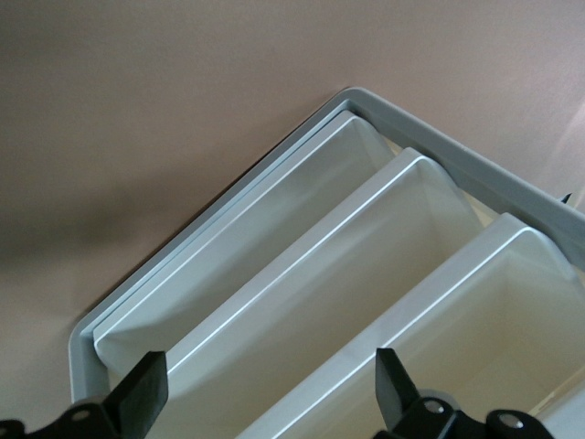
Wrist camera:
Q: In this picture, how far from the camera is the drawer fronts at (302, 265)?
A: It's about 0.207 m away.
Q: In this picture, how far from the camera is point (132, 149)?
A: It's about 0.212 m away.
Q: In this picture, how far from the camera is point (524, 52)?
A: It's about 0.336 m away.
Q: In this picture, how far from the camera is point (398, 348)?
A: It's about 0.182 m away.
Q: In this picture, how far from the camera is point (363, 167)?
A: It's about 0.278 m away.
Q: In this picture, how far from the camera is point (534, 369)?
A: It's about 0.330 m away.
